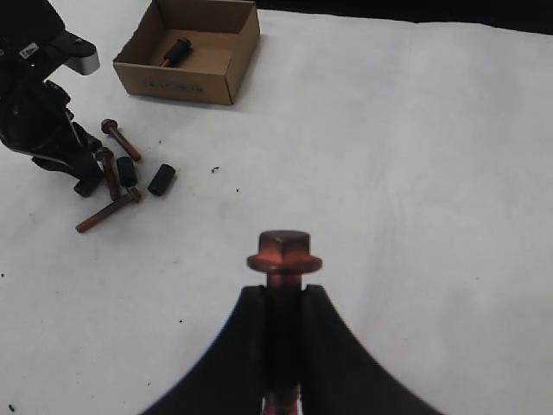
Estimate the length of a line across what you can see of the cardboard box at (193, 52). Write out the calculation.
Physical span ≈ 17.3 cm
Edge pixels: (120, 52), (254, 52)
Apparent span = 254 - 120 = 134 px
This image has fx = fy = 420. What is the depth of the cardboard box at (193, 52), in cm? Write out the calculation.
Depth = focal length × physical span / apparent span = 420 × 17.3 / 134 = 54.2 cm
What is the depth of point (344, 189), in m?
0.457
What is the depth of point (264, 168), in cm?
48.1
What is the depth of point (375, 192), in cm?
45.2
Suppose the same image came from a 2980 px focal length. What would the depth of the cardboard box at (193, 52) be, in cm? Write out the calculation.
Depth = focal length × physical span / apparent span = 2980 × 17.3 / 134 = 384.7 cm
